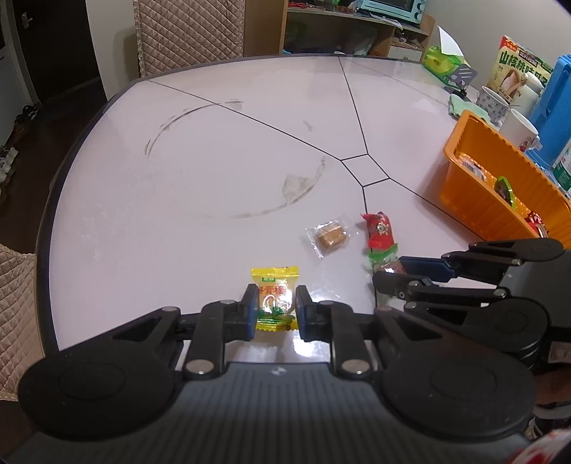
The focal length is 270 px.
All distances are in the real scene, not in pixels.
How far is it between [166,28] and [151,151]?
2.754 ft

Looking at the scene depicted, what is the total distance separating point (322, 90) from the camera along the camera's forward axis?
41.0 centimetres

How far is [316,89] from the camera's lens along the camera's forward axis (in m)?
0.408

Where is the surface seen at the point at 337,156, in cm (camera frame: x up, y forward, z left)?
(8.2, 30.8, -7.0)

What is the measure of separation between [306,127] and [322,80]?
0.566 ft

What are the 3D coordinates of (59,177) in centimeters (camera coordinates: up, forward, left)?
(6.2, 25.6, 28.7)

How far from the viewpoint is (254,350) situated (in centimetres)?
17.9

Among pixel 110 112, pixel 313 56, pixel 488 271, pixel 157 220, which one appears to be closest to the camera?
pixel 488 271

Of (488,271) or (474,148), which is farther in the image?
(474,148)

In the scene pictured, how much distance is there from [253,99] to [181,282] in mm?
291

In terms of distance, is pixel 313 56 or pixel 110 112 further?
pixel 313 56

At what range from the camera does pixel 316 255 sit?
0.750 feet

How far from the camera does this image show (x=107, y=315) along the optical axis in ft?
0.582

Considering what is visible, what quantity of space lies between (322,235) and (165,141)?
8.80 inches

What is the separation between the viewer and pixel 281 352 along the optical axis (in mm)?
179

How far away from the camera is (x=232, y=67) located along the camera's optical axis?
1.452 feet

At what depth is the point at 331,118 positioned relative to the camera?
1.173ft

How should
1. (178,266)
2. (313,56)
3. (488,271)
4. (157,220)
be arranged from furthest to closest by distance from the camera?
(313,56) > (157,220) > (178,266) > (488,271)

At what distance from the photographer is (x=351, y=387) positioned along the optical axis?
52 millimetres

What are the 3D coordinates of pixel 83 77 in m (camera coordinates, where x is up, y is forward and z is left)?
(1.466, 1.788, 1.926)

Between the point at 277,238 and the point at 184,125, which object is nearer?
the point at 277,238

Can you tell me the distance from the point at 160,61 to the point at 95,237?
942 millimetres

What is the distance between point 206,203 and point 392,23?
4.111 ft
